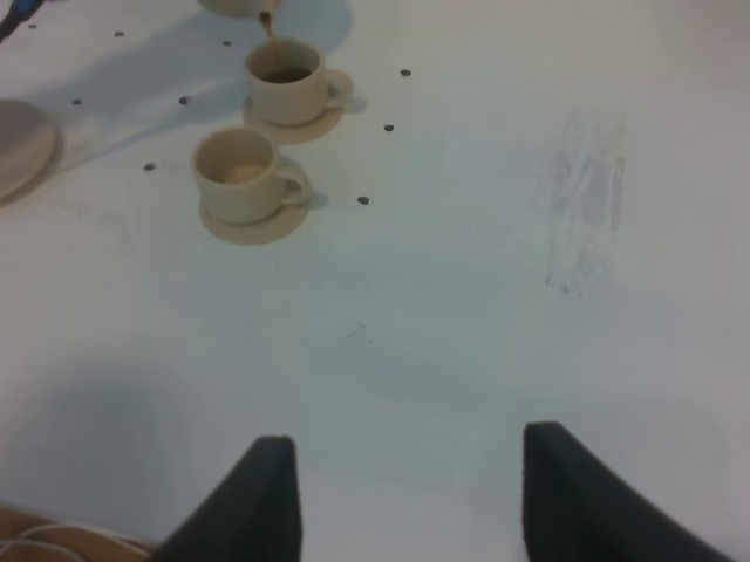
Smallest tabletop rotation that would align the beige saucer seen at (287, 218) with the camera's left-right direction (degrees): 5°
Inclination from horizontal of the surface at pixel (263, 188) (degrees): 89°
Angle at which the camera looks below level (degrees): 53°
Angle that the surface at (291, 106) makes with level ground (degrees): 86°
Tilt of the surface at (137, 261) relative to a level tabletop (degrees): 0°
